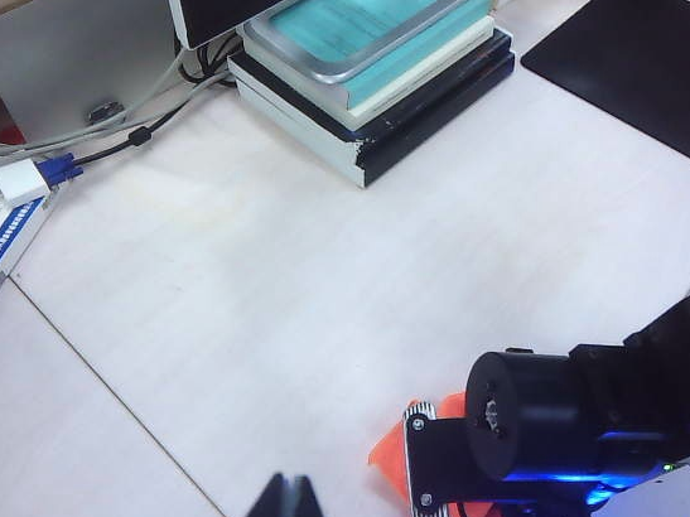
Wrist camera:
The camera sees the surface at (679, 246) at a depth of 61 cm.
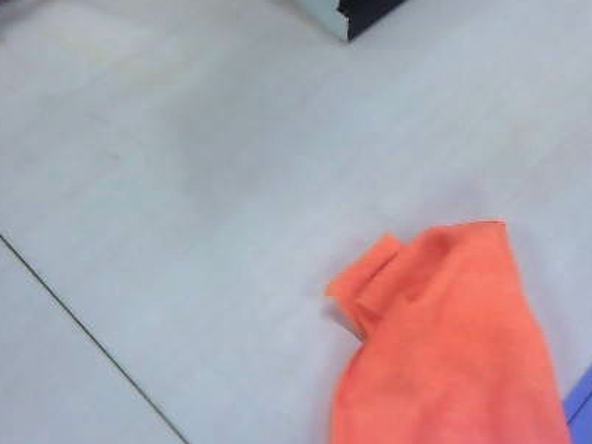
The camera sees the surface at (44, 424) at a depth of 44 cm.
